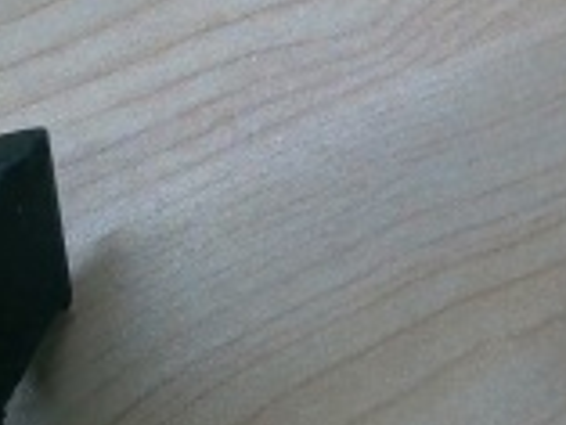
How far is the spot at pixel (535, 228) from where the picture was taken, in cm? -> 11.0 centimetres
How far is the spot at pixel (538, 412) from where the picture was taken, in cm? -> 10.1 centimetres
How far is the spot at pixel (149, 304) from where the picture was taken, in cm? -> 10.9 centimetres
